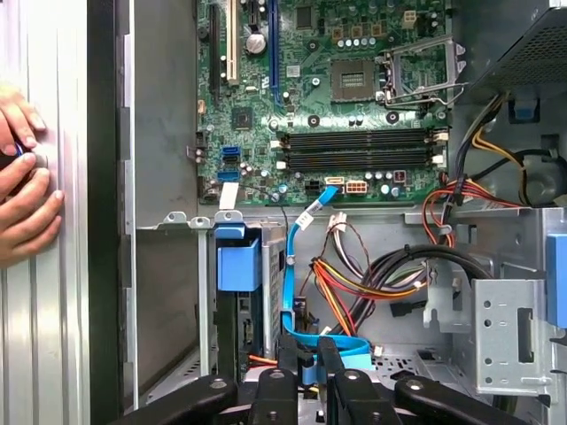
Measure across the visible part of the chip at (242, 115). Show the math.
Real span ≈ 2.2 cm
Opposite edges: (242, 107), (242, 129)
Apparent span = 129 − 107 = 22 px
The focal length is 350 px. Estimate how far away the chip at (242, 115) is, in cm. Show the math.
Depth = focal length × real span / apparent span = 350 × 2.2 / 22 = 35.0 cm
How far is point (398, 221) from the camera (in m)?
0.34
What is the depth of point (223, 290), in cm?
21.1
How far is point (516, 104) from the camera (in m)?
0.33
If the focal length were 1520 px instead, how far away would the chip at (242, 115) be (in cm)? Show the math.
Depth = focal length × real span / apparent span = 1520 × 2.2 / 22 = 152.0 cm
